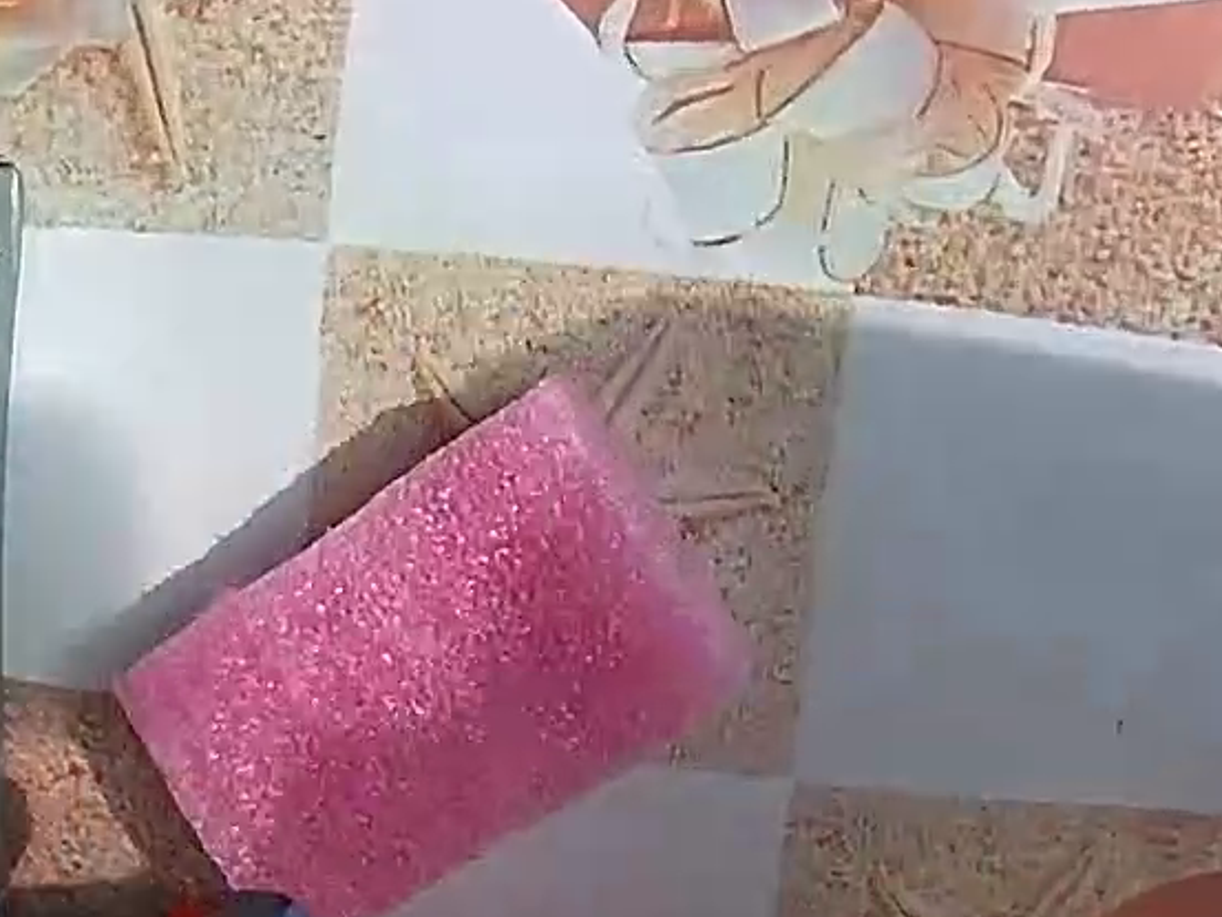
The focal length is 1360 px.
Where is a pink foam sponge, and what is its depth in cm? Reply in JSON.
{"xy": [502, 626], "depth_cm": 15.3}
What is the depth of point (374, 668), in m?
0.154
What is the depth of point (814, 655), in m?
0.177
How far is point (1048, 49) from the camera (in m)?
0.159
